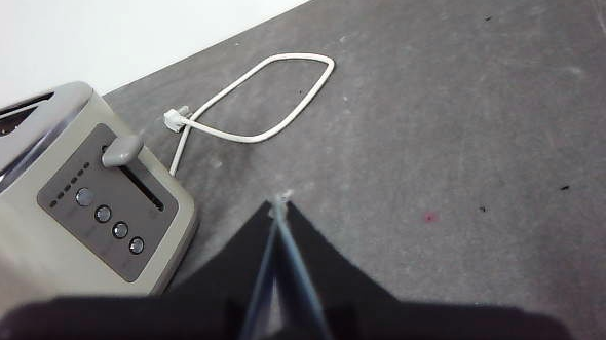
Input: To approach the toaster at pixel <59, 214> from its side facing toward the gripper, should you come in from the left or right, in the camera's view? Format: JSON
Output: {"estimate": "right"}
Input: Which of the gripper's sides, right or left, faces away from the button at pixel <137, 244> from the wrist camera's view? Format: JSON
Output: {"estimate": "right"}
